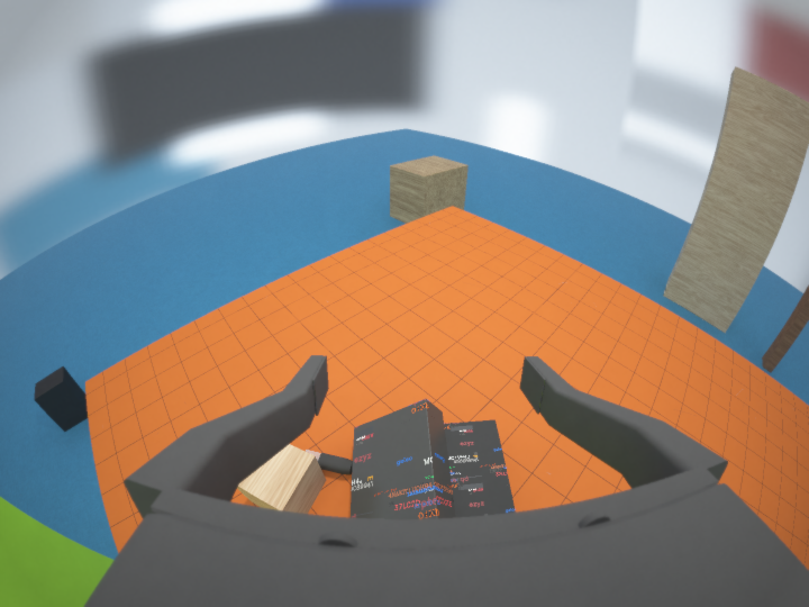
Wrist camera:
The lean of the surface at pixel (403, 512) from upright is 54°.
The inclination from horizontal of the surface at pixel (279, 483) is 0°.
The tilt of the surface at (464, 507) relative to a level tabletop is 0°.
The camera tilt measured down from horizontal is 39°.
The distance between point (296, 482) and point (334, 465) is 2.0 in.
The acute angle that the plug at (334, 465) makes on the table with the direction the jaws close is 11°.
